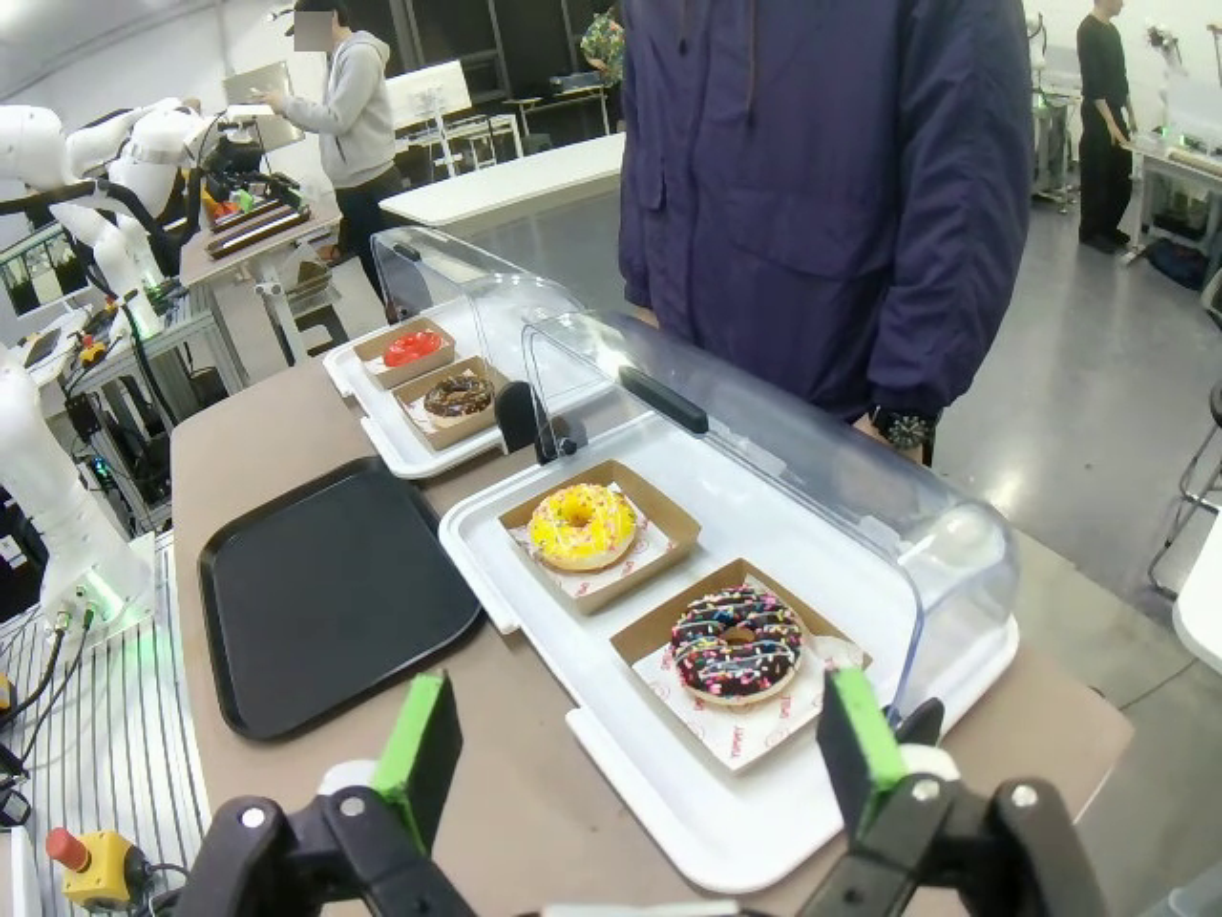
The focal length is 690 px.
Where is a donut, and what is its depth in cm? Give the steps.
Position in the image: (736, 644)
Endpoints: (677, 664), (802, 628)
Size in the image = sqrt((802 - 677)^2 + (664 - 628)^2) = 130 px
Actual size: about 9.0 cm
Depth = focal length * actual size / size in the image = 690 * 9.0 / 130 = 47.8 cm
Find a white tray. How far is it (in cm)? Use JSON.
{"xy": [736, 831], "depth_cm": 38.3}
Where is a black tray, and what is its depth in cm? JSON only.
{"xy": [333, 587], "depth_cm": 62.8}
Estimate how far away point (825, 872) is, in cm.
35.0
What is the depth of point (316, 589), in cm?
62.9
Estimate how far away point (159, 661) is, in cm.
75.6
